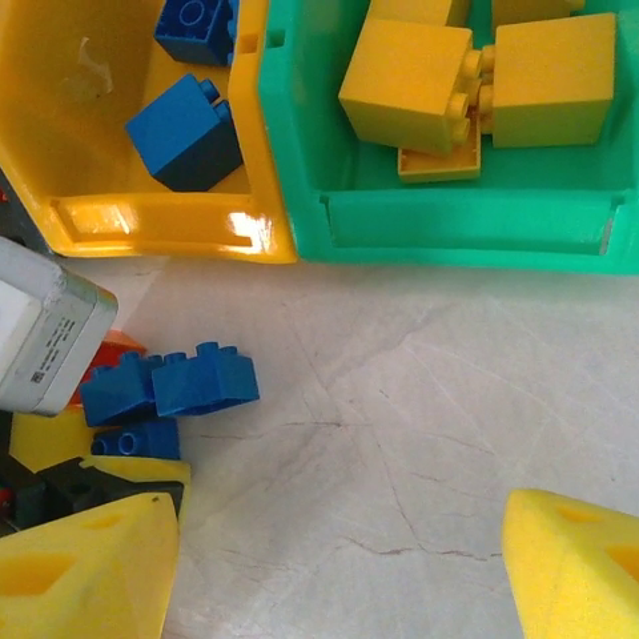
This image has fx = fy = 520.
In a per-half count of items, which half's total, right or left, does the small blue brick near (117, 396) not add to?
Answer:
Right
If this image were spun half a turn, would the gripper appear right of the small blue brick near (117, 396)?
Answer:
No
